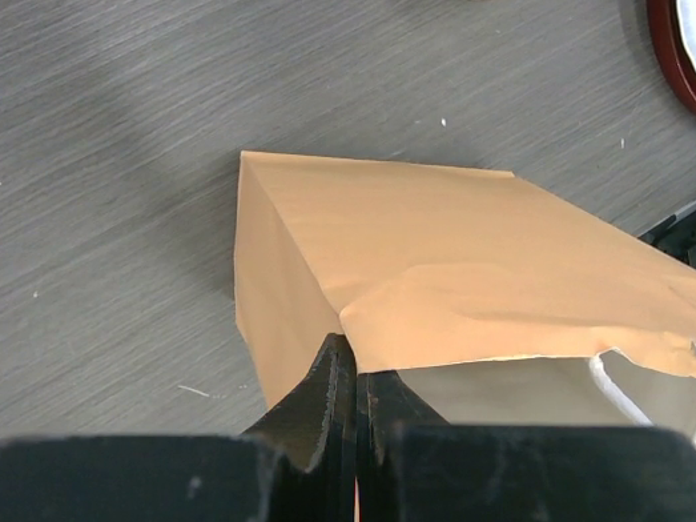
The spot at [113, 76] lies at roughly 0.332 m from the camera.
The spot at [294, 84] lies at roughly 0.368 m from the camera.
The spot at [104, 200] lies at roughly 0.345 m from the camera.
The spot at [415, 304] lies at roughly 0.158 m from the camera.
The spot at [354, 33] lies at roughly 0.373 m from the camera.
